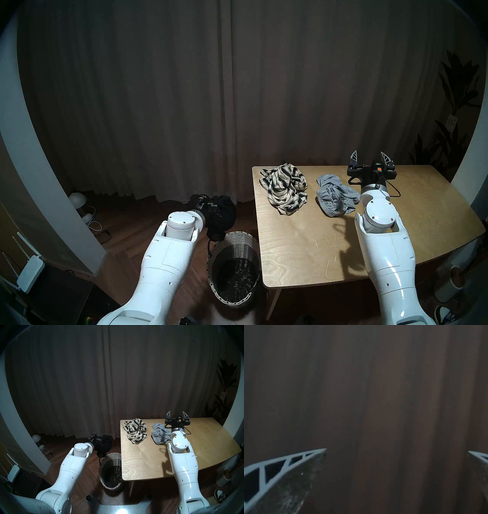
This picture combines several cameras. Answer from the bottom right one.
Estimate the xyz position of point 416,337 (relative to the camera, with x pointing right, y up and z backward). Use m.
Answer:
(0.236, 0.395, -0.968)

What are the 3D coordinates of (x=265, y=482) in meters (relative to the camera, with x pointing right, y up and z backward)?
(-0.037, -0.023, -0.080)

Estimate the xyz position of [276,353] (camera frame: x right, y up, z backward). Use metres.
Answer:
(-0.361, 0.258, -0.842)

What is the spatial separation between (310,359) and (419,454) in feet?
2.16

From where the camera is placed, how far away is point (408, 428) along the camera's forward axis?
1.02 m

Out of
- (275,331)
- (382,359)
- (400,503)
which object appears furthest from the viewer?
(400,503)

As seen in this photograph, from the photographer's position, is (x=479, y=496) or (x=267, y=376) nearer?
(x=267, y=376)

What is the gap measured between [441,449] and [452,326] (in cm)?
63.6

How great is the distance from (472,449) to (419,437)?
33.2 cm

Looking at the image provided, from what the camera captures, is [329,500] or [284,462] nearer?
[284,462]

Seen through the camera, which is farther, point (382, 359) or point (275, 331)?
point (382, 359)

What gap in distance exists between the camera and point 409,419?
3.325 feet

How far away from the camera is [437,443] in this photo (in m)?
1.03

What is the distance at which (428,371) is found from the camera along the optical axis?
3.229ft

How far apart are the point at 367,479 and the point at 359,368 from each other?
1.694 ft

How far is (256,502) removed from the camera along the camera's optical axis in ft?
0.23

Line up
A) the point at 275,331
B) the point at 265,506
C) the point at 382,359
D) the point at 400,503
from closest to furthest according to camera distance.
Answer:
1. the point at 265,506
2. the point at 275,331
3. the point at 382,359
4. the point at 400,503

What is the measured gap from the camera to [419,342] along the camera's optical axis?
3.199 ft

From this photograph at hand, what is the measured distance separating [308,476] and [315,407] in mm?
852

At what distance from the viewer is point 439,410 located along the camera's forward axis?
1.00m

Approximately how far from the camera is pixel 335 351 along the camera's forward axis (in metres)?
0.92

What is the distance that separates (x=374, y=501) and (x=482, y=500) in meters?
0.61

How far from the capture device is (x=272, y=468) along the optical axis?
0.09 m
